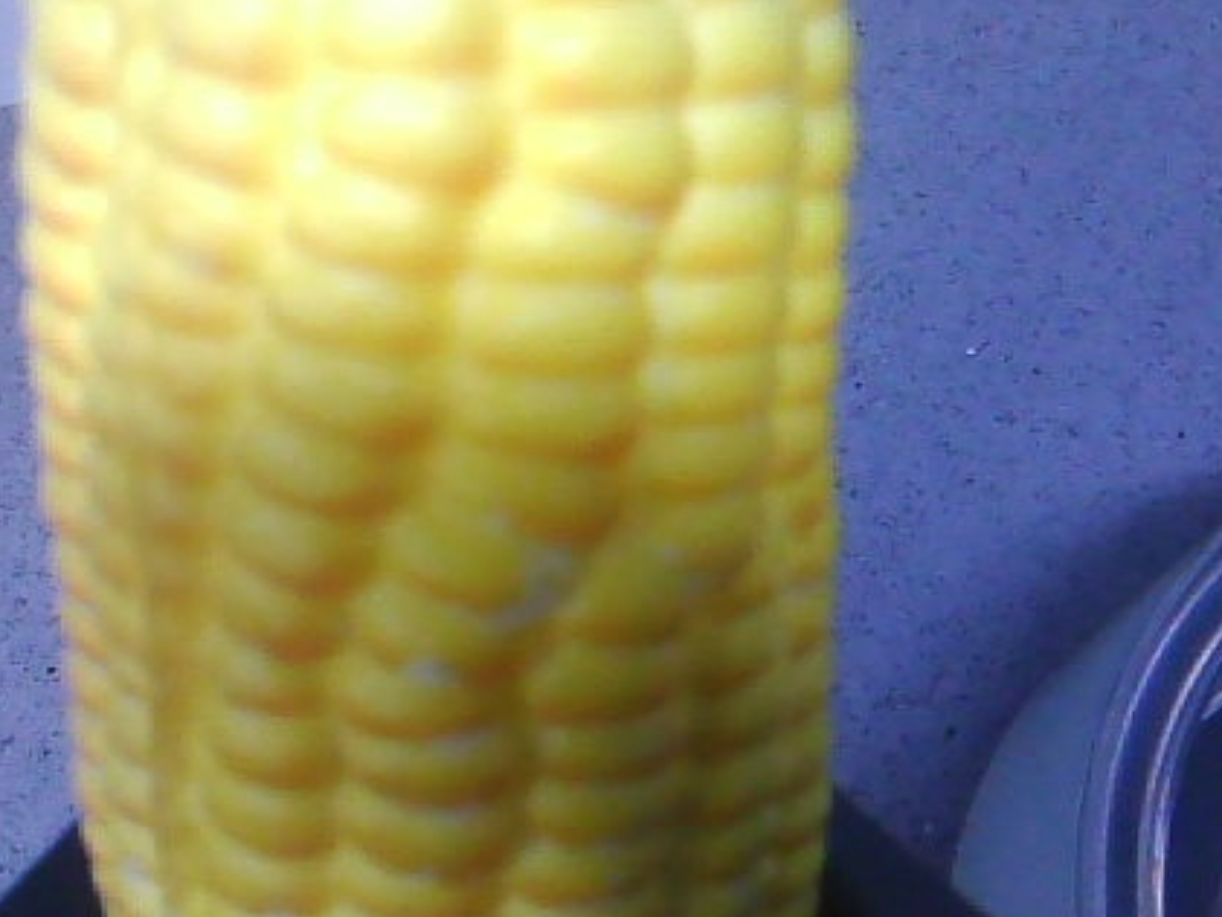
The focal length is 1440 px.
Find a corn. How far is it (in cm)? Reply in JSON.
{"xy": [436, 163], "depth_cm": 6.7}
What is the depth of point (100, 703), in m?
0.086
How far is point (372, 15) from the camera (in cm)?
6.6
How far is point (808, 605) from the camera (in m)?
0.083
